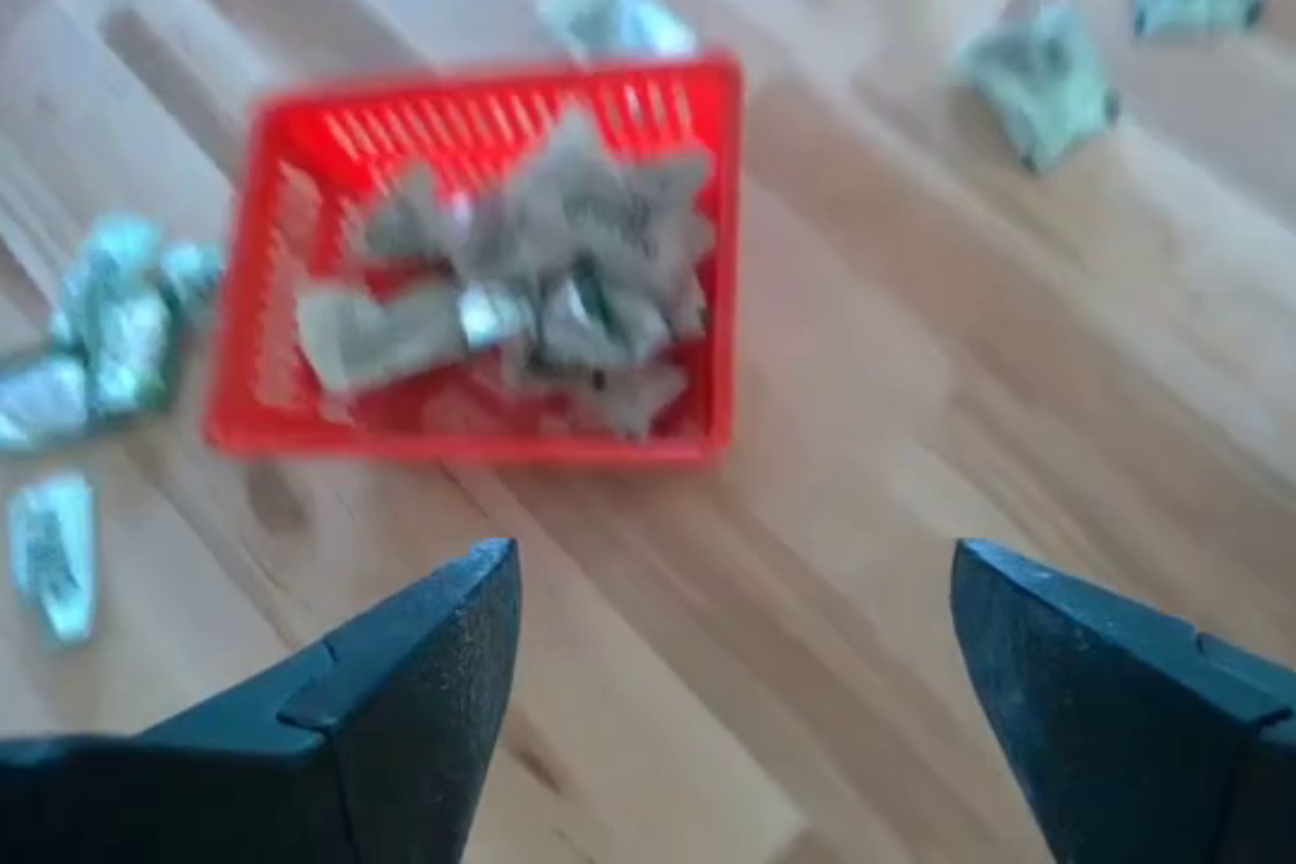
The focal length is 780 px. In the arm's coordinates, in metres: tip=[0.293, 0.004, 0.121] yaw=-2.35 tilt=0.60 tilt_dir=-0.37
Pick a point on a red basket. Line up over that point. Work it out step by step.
Red basket: at (337, 140)
Spot straight below the gripper: (824, 575)
Gap right in the picture: about -0.148 m
Gap up in the picture: about 0.138 m
Picture right, in the arm's axes = (cos(yaw), sin(yaw)) = (cos(-2.35), sin(-2.35)) = (-0.703, -0.711)
Picture up, in the arm's axes = (-sin(yaw), cos(yaw)) = (0.711, -0.703)
Move = gap right * picture right + gap up * picture up = -0.148 * (-0.703, -0.711) + 0.138 * (0.711, -0.703) = (0.202, 0.008) m
Goal = tip + move = (0.293, 0.004) + (0.202, 0.008) = (0.495, 0.012) m
Length of the move = sqrt(0.202^2 + 0.008^2) = 0.202 m
Already lined up (within 0.02 m)? 0.202 >= 0.02, so no
